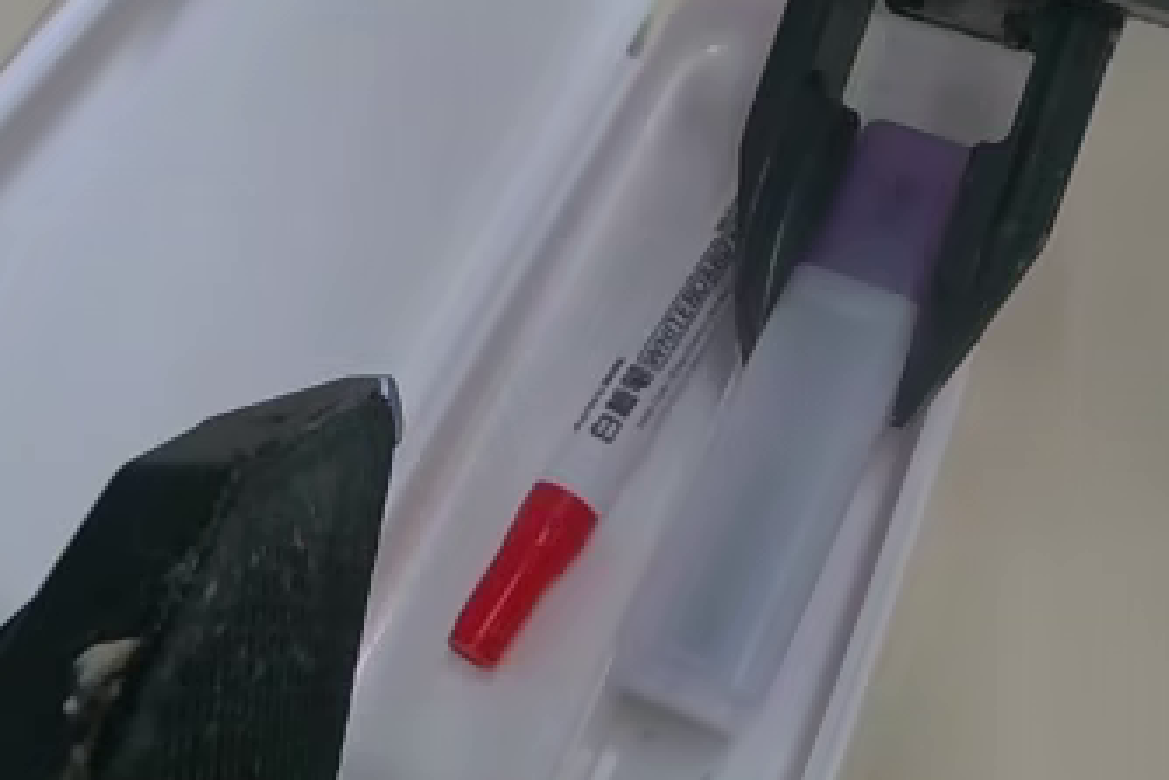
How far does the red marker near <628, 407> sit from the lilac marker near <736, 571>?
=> about 42 millimeters
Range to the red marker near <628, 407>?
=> about 253 millimeters
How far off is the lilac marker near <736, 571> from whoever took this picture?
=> about 226 millimeters
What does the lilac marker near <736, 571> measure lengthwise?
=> about 108 millimeters
